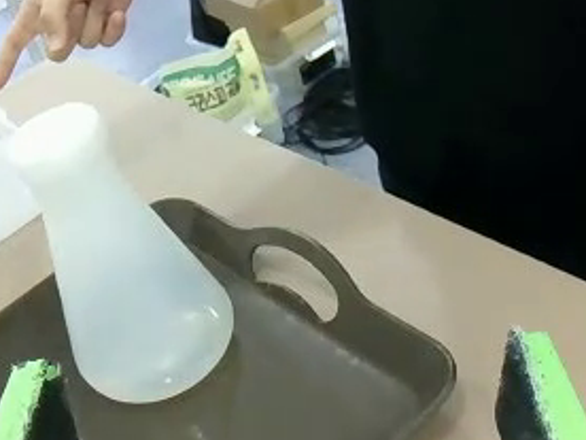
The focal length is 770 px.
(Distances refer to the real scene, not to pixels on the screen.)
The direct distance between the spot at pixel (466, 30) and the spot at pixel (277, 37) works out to 180 cm.
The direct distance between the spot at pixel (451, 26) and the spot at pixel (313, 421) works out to 25 cm.
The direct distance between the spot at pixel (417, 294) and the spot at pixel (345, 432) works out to 11 cm.
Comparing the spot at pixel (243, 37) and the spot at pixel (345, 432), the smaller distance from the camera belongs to the spot at pixel (345, 432).
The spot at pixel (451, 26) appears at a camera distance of 46 cm.
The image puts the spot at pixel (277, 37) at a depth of 220 cm.
